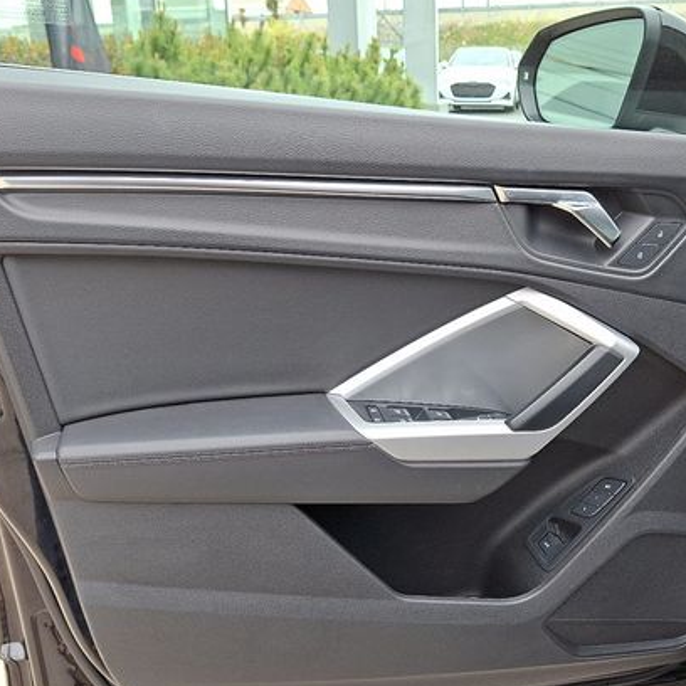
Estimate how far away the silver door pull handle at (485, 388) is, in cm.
85.5
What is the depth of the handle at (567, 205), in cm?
82.5
